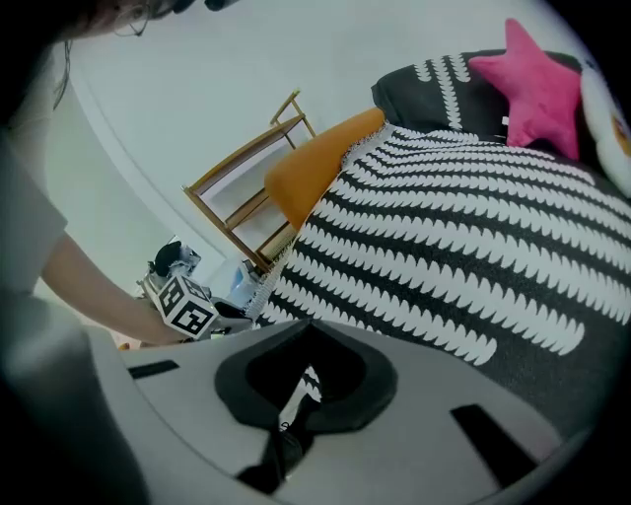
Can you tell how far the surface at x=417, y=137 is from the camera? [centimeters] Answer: About 39.4 centimeters.
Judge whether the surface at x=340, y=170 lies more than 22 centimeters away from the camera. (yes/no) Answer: Yes.
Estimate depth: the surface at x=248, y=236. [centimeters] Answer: About 99.5 centimeters.
